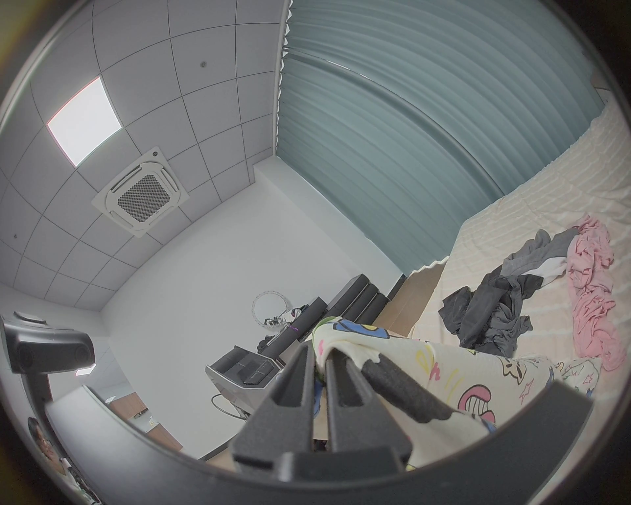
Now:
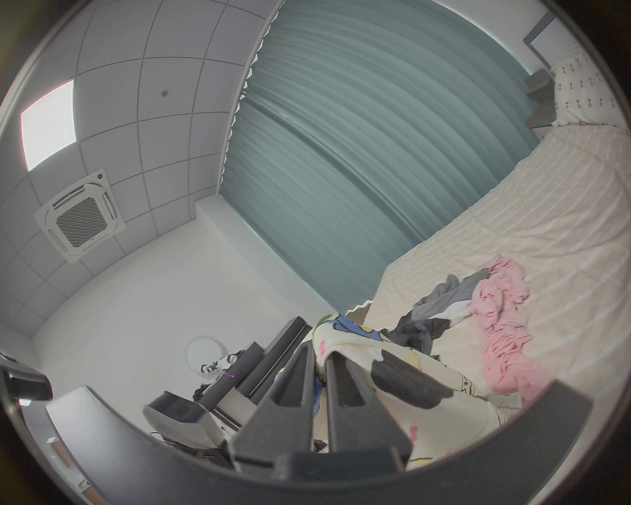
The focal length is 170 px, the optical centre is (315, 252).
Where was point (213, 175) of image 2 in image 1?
[267, 137]
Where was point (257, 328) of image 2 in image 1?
[321, 285]
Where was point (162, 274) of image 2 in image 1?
[228, 236]
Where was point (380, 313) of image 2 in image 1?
[459, 271]
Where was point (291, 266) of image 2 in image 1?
[355, 223]
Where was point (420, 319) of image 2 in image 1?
[513, 274]
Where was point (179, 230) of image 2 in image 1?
[240, 194]
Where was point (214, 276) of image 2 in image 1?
[278, 236]
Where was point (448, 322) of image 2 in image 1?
[541, 280]
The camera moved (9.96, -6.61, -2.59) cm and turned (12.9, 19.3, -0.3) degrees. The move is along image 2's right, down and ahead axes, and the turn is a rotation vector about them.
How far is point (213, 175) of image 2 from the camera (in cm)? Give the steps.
Same point in image 1: (267, 137)
Lens distortion: too large to triangulate
Estimated depth ~ 224.3 cm
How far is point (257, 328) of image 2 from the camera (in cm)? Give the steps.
Same point in image 1: (321, 285)
Lens distortion: small
Corrected for the turn = (321, 285) rotated by (-12.9, -19.3, 0.3) degrees = (260, 330)
Shift in x = 260 - 257 = 3 px, too small to triangulate
Estimated depth ~ 219.0 cm
